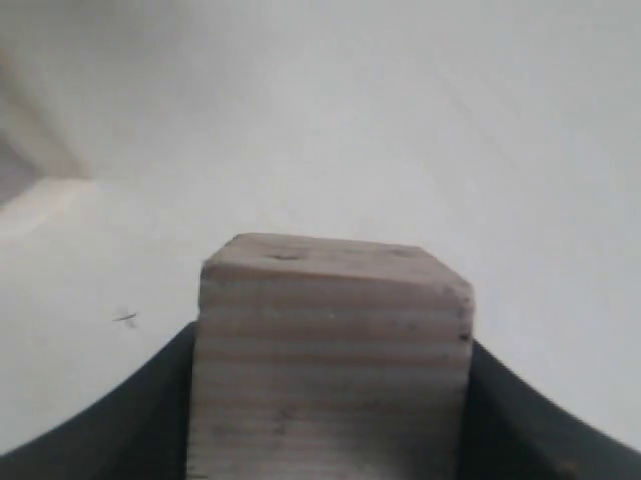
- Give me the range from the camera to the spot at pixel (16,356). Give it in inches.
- 8.1 inches
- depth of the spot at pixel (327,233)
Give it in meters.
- 0.224 meters
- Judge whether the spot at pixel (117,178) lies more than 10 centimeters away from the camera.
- yep
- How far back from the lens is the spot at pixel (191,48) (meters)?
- 0.207 meters
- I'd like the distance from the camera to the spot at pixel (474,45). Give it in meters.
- 0.233 meters
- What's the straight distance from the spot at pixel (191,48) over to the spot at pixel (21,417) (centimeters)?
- 16.9 centimeters
